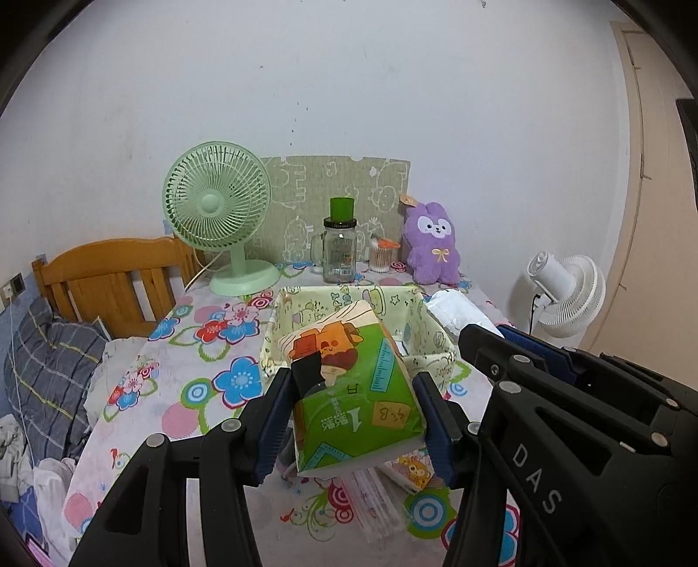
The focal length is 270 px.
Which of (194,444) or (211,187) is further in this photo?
(211,187)

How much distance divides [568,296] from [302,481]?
2.792ft

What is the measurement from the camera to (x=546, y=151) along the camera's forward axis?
602 millimetres

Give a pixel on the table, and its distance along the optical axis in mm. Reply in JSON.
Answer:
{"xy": [192, 384], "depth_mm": 322}

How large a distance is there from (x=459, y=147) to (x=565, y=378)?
721 mm

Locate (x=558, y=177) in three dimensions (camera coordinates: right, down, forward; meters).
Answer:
(0.719, -0.443, 0.648)

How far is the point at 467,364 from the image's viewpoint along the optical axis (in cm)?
38.2

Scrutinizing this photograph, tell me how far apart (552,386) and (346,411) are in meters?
0.073

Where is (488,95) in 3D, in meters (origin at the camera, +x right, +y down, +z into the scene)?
(0.391, -0.600, 0.515)

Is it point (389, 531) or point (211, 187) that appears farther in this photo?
point (211, 187)

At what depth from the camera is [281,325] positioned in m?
0.321

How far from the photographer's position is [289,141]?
22.08 inches

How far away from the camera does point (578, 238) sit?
30.43 inches

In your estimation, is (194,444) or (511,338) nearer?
(194,444)

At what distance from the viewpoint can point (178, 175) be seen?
36.9 cm

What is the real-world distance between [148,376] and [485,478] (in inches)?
17.37

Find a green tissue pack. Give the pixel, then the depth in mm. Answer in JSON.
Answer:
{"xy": [354, 388], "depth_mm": 102}

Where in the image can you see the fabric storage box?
[436, 349]

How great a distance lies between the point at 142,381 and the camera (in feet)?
1.007

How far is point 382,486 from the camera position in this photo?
208 millimetres
